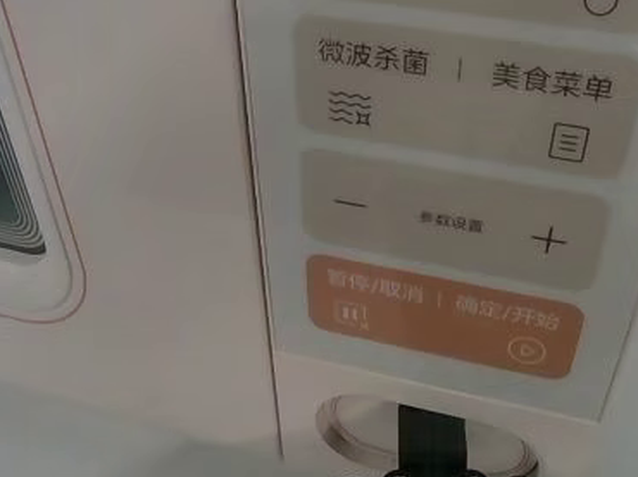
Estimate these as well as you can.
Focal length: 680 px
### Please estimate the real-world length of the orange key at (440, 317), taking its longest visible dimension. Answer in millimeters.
Based on the photo, the length of the orange key at (440, 317) is estimated at 59 millimeters.

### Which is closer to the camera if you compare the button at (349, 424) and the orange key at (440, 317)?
Between the button at (349, 424) and the orange key at (440, 317), the lens is nearest to the orange key.

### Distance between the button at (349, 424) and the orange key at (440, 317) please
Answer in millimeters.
From the button at (349, 424) to the orange key at (440, 317) it is 52 millimeters.

